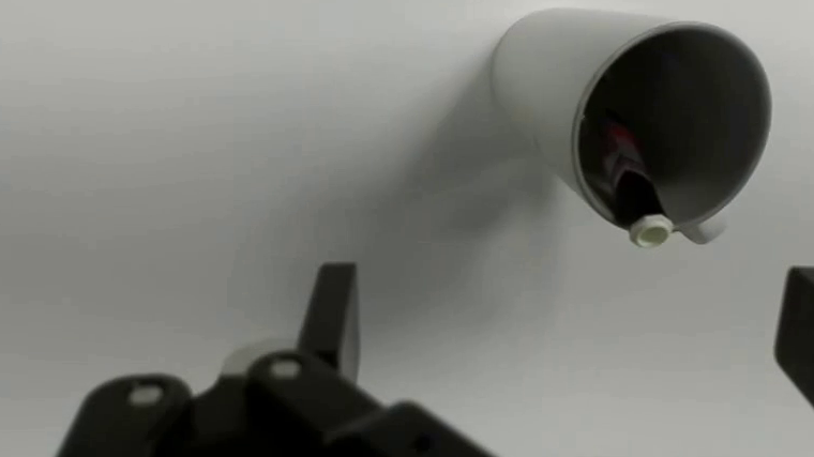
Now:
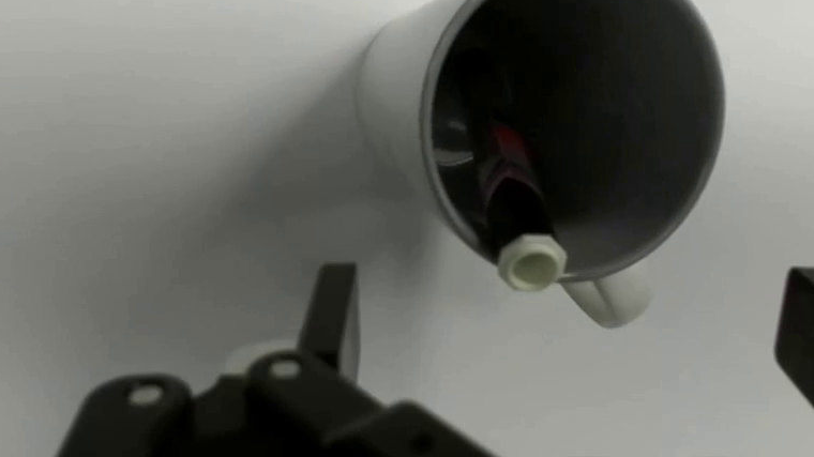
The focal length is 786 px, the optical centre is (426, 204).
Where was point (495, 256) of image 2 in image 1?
[626, 226]
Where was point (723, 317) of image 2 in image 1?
[785, 202]
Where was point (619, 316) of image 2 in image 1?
[706, 237]
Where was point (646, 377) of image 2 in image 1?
[726, 254]
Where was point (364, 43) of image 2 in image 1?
[493, 44]
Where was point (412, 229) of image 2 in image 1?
[541, 173]
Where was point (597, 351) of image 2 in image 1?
[686, 241]
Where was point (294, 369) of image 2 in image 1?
on the gripper
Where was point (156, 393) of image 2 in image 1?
on the gripper
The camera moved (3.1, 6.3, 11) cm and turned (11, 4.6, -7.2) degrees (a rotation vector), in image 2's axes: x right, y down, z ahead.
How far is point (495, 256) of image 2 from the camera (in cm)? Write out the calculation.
In image 1: (626, 226)
Lens distortion: small
With the camera's turn undone = (626, 226) rotated by (-11, -4.6, 7.2) degrees = (551, 399)
Parallax in y = 399 - 256 = 143 px
Pixels from centre = 399 - 204 = 195 px
Depth = (focal length × move down - pixels from centre × move ahead) / parallax = (786 × 6.3 - 195 × 11) / 143 = (4951.8 - 2145) / 143 = 2806.8 / 143 = 19.6 cm
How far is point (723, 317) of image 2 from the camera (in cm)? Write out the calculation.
In image 1: (785, 202)
Lens distortion: small
With the camera's turn undone = (785, 202) rotated by (-11, -4.6, 7.2) degrees = (707, 393)
Parallax in y = 393 - 317 = 76 px
Pixels from centre = 393 - 204 = 189 px
Depth = (focal length × move down - pixels from centre × move ahead) / parallax = (786 × 6.3 - 189 × 11) / 76 = (4951.8 - 2079) / 76 = 2872.8 / 76 = 37.8 cm
